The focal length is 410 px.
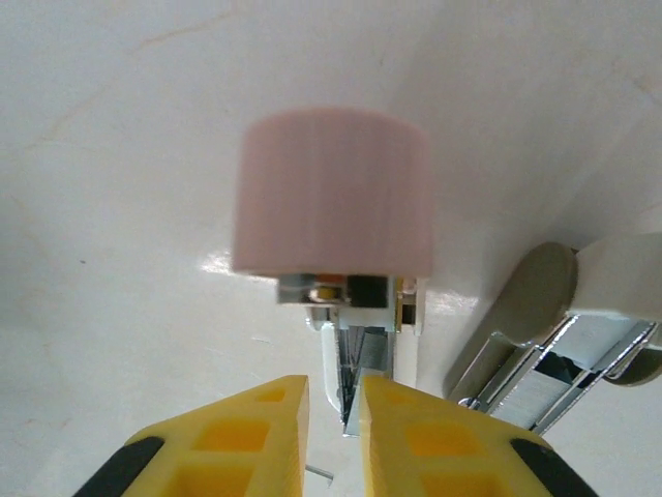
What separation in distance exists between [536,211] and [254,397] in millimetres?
79

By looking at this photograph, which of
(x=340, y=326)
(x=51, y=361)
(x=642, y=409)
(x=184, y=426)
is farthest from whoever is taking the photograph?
(x=51, y=361)

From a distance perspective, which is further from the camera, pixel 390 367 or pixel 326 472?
pixel 326 472

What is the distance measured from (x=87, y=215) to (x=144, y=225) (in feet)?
0.060

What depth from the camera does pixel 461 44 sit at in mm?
88

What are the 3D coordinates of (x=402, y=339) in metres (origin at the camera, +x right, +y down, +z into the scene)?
(0.022, 0.027, 0.119)

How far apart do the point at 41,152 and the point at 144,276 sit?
0.148 ft

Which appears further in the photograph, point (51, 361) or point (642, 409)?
point (51, 361)

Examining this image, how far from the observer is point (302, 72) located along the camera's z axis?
96 millimetres

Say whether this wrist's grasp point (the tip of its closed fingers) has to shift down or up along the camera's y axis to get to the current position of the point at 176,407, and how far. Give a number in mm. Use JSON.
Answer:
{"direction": "down", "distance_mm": 24}

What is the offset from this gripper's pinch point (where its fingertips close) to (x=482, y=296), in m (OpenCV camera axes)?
(0.041, -0.020, 0.018)

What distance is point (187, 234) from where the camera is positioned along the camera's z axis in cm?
11.8

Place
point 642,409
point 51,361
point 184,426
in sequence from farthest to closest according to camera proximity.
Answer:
1. point 51,361
2. point 642,409
3. point 184,426

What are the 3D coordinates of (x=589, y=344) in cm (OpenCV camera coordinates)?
(5.8, 2.1, 9.1)

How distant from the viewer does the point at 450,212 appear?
0.104 meters

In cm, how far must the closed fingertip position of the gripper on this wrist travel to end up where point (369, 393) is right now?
1.6

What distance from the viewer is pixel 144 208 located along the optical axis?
11.7 centimetres

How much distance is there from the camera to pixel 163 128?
0.106 metres

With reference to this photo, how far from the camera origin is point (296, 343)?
127mm

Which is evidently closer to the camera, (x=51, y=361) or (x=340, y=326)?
(x=340, y=326)

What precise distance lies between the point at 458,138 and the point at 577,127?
0.086ft

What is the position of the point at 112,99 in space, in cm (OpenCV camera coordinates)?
(-5.7, -3.9, 10.5)

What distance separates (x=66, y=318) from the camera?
0.454 ft

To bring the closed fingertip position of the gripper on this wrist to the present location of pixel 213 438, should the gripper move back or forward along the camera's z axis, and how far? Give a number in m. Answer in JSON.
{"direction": "back", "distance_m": 0.024}

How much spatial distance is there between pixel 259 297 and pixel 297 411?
0.054 m

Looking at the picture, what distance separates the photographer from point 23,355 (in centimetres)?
14.9

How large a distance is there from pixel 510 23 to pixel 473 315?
0.238ft
